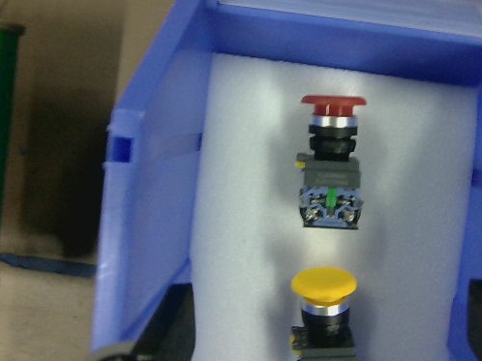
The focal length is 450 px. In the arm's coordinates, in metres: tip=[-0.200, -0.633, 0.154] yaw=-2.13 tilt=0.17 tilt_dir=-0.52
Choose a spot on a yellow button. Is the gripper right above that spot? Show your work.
Yellow button: pixel (322, 285)
Going straight down, the gripper lands at: (316, 231)
Error right in the picture ≈ 0.002 m
Error up in the picture ≈ -0.028 m
Picture right, in the arm's axes = (cos(yaw), sin(yaw)) = (cos(-2.13), sin(-2.13)) = (-0.531, -0.848)
Picture up, in the arm's axes = (-sin(yaw), cos(yaw)) = (0.848, -0.531)
Move = error right × picture right + error up × picture up = 0.002 × (-0.531, -0.848) + (-0.028) × (0.848, -0.531) = (-0.025, 0.013) m
Goal = tip + move = (-0.200, -0.633) + (-0.025, 0.013) = (-0.225, -0.620) m
Length of the move = √((-0.025)² + 0.013²) = 0.028 m
Lined up (within 0.02 m)? 0.028 ≥ 0.02, so no
